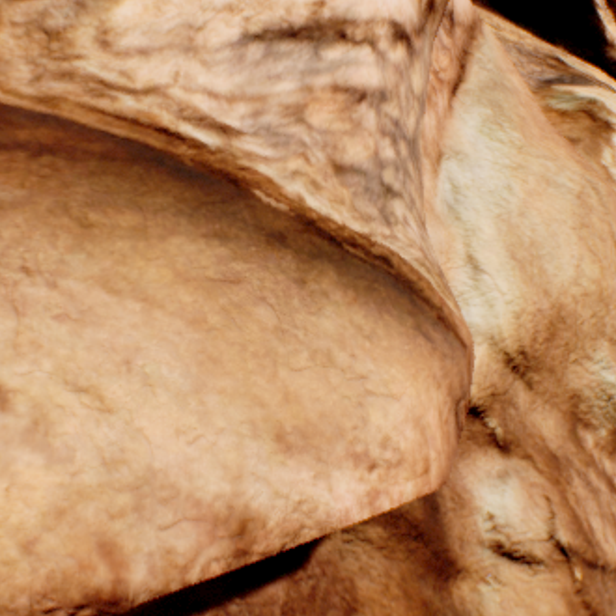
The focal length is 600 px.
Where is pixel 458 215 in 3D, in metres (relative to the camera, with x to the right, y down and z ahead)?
(1.39, -0.87, 5.59)

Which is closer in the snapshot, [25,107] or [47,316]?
[47,316]

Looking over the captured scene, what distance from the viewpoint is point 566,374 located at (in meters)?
5.77

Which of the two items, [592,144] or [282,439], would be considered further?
[592,144]

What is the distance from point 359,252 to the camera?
377 centimetres

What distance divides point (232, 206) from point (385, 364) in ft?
4.46

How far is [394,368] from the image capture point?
352 cm

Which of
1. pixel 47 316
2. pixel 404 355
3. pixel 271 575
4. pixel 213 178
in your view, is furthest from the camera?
pixel 271 575

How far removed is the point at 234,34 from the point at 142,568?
140 inches

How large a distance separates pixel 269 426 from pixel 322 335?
23.8 inches

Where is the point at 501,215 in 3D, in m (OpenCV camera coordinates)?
(1.78, -0.87, 5.56)

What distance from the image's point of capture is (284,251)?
3.65 metres

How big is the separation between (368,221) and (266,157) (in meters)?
0.83

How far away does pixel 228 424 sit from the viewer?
10.4 ft

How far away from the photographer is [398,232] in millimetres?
3967

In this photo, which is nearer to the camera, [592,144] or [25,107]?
[25,107]

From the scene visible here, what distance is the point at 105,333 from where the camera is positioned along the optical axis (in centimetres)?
319

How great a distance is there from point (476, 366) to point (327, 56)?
2.89 meters

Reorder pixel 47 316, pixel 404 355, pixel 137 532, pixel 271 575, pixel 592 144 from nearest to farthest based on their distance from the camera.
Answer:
pixel 137 532 < pixel 47 316 < pixel 404 355 < pixel 271 575 < pixel 592 144

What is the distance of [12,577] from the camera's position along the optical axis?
9.59 feet

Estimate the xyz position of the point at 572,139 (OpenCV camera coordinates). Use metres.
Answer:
(3.39, -2.19, 7.73)

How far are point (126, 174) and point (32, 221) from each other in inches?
25.3

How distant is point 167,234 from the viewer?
3.53 m
